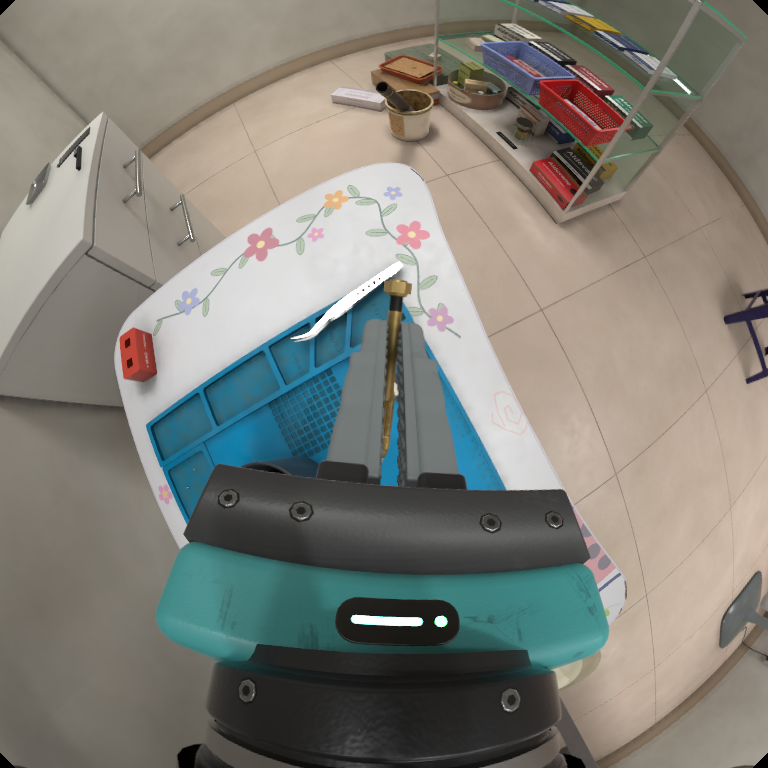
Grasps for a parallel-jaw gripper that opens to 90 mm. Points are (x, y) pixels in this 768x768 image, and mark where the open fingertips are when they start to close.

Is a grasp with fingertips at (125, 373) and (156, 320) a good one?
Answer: Yes

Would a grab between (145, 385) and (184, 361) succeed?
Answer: No

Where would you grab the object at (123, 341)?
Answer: [[131, 394], [159, 322]]

